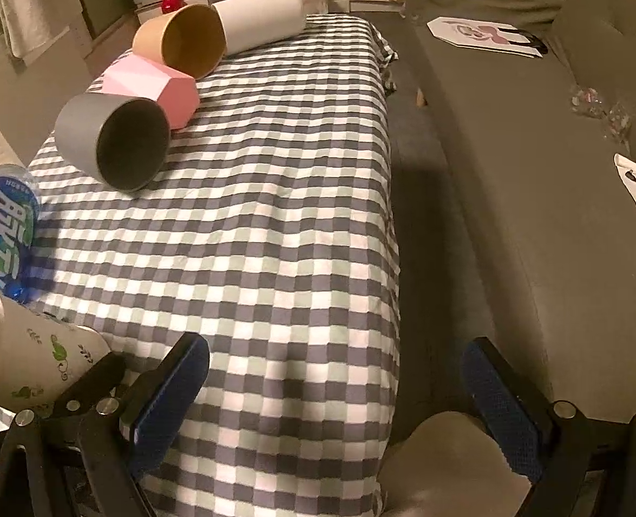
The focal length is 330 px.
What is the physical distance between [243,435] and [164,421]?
0.078 meters

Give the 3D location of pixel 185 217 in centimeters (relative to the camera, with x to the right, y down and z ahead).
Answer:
(-9.0, -2.7, 21.4)

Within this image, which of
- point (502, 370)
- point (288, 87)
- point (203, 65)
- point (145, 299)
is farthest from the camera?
point (203, 65)

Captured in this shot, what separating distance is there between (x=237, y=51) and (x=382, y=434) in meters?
0.392

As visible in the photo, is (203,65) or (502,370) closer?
(502,370)

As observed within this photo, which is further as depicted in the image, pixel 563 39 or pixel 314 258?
pixel 563 39

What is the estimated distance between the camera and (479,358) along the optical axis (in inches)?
3.74

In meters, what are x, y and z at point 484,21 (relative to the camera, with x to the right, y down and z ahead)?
(0.528, -0.760, 0.775)

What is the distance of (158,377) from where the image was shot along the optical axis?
83mm

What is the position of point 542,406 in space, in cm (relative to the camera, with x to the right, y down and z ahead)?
(5.7, 3.9, 6.5)

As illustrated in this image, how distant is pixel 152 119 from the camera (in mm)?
218

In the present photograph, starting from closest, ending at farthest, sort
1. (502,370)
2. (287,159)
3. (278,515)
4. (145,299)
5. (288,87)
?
(502,370) → (278,515) → (145,299) → (287,159) → (288,87)

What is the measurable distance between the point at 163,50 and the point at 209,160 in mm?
151

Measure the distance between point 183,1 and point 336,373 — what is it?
6.727 ft

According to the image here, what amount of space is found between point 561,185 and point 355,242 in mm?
502

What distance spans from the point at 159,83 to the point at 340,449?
0.283m

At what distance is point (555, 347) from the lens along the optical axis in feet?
1.136

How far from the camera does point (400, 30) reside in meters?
1.399

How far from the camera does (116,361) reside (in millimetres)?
154

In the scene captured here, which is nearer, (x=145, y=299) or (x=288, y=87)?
(x=145, y=299)

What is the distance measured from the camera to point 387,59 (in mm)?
387

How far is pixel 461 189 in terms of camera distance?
60.3cm

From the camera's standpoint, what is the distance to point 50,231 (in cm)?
22.1
